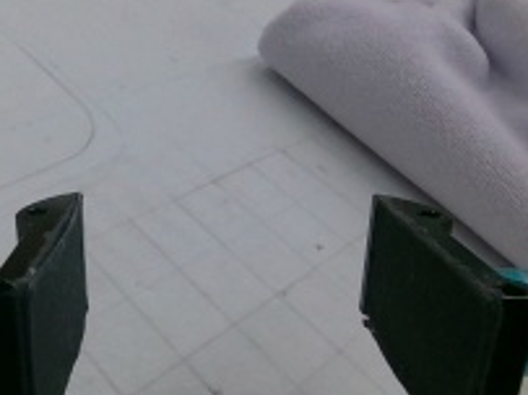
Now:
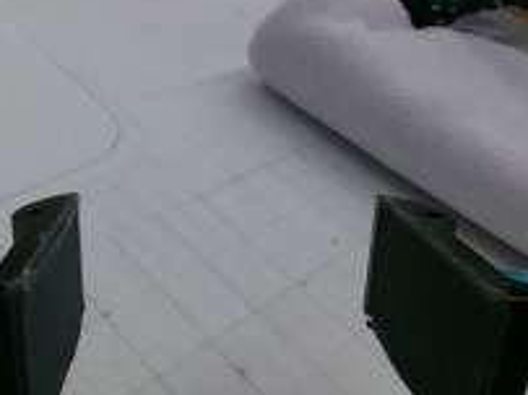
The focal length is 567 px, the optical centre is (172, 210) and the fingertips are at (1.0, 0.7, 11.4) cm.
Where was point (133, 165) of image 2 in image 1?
[107, 164]
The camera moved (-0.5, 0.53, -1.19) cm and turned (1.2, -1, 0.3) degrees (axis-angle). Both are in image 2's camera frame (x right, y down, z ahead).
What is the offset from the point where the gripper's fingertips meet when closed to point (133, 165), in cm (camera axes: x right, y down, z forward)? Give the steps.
In image 1: (107, 164)
Lens distortion: small
Corrected for the turn = (107, 164) rotated by (-1.2, 1, -0.3) degrees = (117, 176)
Shift in x = 117 - 133 = -16 px
Pixels from centre = 117 - 172 = -55 px
Depth = (focal length * move right - pixels from centre * move ahead) / shift = (567 * (-0.5) - (-55) * (-1.19)) / (-16) = (-283.5 - 65.45) / (-16) = -348.95 / (-16) = 21.8 cm
Right of the camera = (x - centre x) * depth / focal length = (133 - 172) * 21.8 / 567 = -1.5 cm
Down from the camera = (y - centre y) * depth / focal length = (165 - 210) * 21.8 / 567 = -1.7 cm
Offset = (right, down, depth) - fingertips = (-1.5, -1.7, 21.8) - (1.0, 0.7, 11.4) = (-2.5, -2.4, 10.4) cm
If I closed now, would that point be between the fingertips? no
